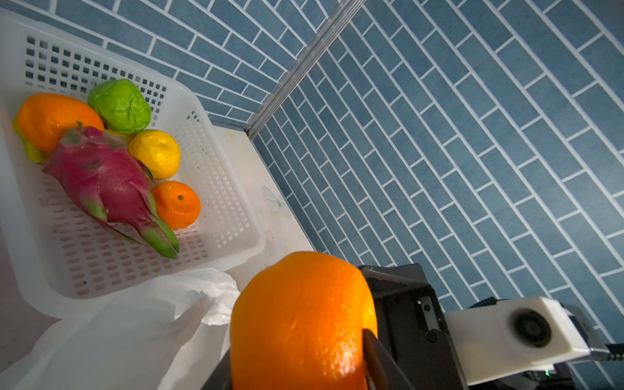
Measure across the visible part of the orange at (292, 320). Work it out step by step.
True size ≈ 5.7 cm
Edge pixels: (231, 320), (376, 320)
Size in pixels = 376 - 231 = 145 px
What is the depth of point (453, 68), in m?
0.50
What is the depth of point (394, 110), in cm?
57.2
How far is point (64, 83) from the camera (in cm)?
31.2
